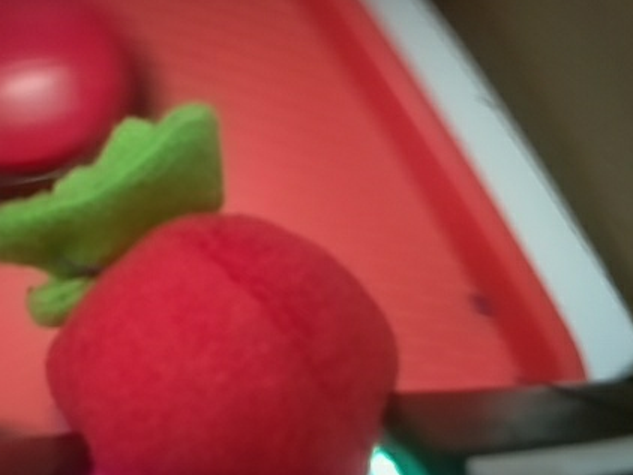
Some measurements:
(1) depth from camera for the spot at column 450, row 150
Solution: 19.3 cm
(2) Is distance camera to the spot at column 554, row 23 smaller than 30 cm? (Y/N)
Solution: Y
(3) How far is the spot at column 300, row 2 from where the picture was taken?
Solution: 21.2 cm
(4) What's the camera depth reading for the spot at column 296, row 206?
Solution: 18.8 cm
